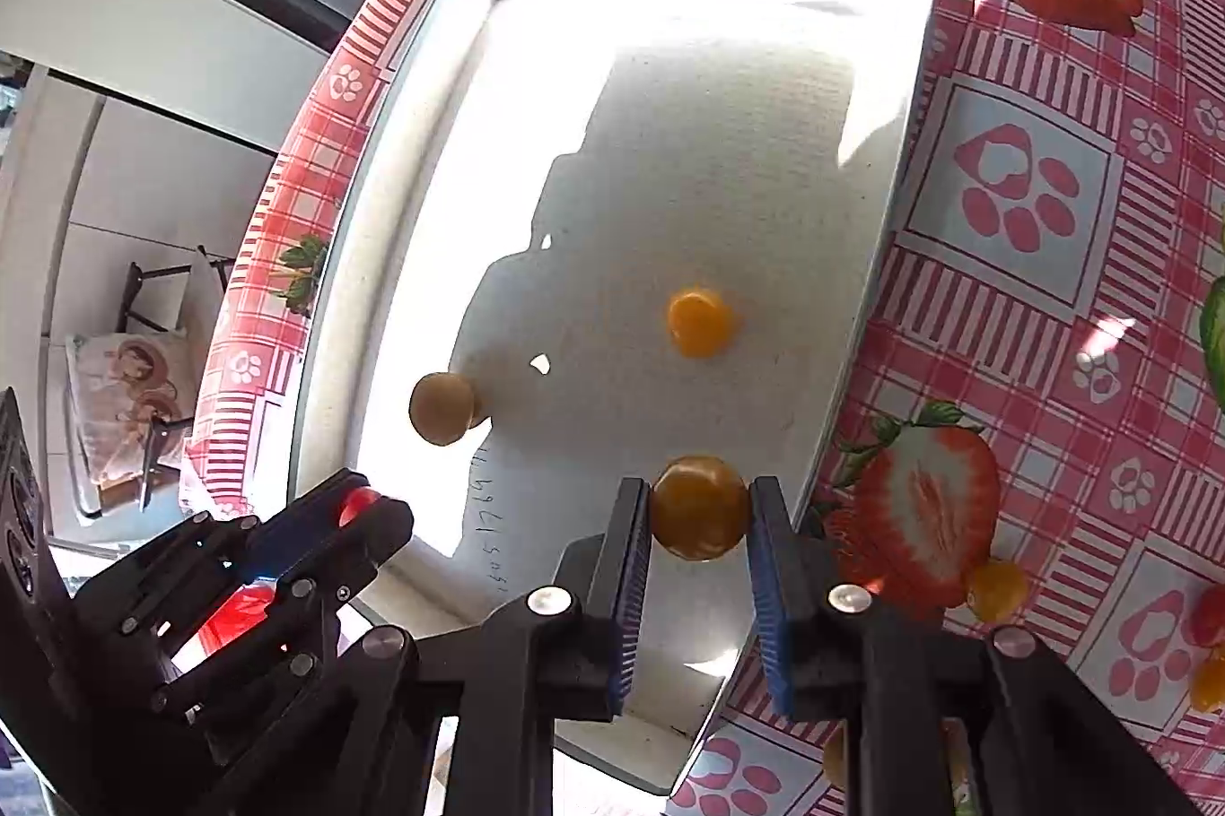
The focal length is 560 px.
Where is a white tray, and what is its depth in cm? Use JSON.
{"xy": [422, 123], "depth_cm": 21.8}
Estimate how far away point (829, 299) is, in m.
0.171
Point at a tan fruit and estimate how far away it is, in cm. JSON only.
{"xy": [442, 408], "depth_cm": 19.0}
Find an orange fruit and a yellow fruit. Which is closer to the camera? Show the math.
Orange fruit: at (701, 507), depth: about 11.2 cm
Yellow fruit: at (701, 321), depth: about 16.7 cm
Comparison: 11.2 < 16.7
Closer: orange fruit
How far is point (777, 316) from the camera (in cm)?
17.6
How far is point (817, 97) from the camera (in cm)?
17.6
